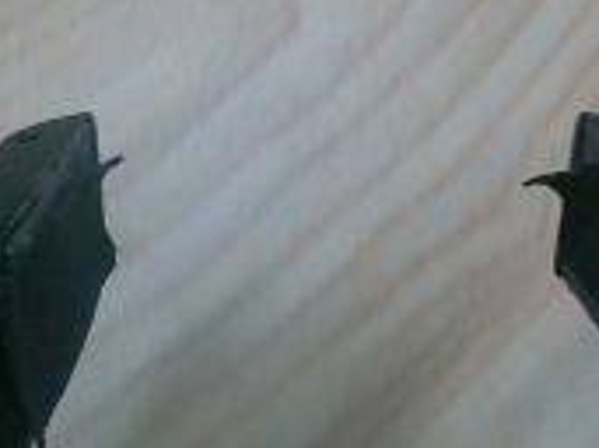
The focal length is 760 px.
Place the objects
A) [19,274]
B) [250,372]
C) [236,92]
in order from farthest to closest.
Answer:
[236,92]
[250,372]
[19,274]

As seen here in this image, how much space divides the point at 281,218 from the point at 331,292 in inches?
0.64

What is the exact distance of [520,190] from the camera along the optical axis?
0.470ft

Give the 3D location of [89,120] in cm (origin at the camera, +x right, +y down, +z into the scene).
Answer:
(-2.9, -1.4, 10.3)

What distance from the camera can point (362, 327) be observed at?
0.13m

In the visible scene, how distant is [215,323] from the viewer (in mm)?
129

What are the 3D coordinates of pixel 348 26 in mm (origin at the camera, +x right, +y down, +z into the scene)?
(10, -41, 157)

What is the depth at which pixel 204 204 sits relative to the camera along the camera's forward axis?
138 mm

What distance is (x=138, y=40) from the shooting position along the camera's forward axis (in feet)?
0.50

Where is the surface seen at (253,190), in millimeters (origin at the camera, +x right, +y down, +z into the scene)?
(-8, -6, 140)

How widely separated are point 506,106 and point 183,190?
0.07 m

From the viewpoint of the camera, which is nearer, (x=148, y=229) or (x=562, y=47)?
(x=148, y=229)

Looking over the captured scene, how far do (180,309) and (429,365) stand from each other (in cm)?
4.3

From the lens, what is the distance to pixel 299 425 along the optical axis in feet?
0.41

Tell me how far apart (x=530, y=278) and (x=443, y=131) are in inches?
1.28

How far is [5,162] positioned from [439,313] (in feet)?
0.25

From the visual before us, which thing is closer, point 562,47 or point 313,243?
point 313,243

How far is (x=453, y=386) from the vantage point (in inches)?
5.04

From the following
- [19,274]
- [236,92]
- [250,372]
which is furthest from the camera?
[236,92]

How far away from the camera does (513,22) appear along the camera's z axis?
0.523 ft

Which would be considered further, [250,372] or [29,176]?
[250,372]

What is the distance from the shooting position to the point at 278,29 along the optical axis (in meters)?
0.15

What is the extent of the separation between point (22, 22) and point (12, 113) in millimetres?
22
